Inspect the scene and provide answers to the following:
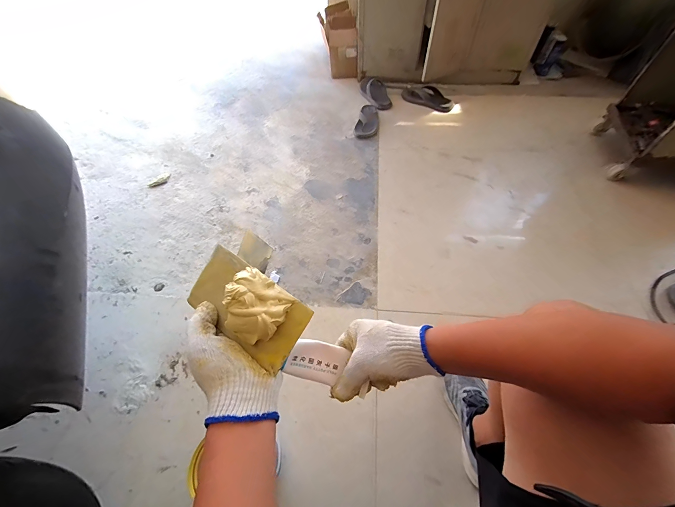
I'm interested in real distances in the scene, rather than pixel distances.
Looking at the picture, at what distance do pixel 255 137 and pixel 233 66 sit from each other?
1003mm

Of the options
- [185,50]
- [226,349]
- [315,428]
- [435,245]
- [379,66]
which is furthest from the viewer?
[185,50]

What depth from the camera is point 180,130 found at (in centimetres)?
153.4

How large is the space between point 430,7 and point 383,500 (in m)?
1.836

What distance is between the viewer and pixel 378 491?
0.683 meters

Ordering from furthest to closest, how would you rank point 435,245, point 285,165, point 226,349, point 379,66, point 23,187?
point 379,66 → point 285,165 → point 435,245 → point 23,187 → point 226,349

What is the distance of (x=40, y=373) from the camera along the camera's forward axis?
0.448 m

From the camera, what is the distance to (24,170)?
522 millimetres

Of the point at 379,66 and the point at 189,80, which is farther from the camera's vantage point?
the point at 189,80

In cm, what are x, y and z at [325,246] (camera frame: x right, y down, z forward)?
(-4.3, -2.4, 107.1)

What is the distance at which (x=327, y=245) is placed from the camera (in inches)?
42.25

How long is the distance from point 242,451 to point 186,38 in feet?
8.254

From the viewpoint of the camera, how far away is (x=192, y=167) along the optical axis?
4.440ft

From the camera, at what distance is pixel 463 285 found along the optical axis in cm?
103.0

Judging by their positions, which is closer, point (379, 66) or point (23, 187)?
point (23, 187)

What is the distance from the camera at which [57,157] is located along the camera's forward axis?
63.9 centimetres

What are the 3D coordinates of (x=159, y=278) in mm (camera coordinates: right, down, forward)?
(-629, 88, 1040)

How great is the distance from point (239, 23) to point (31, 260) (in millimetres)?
2155

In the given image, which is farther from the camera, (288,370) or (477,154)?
(477,154)

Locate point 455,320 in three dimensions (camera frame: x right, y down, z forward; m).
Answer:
(0.347, 0.197, 0.867)

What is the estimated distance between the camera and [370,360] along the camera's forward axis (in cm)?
35.6

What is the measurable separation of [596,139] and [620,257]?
1.784 feet

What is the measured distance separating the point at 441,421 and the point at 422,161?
3.365 ft
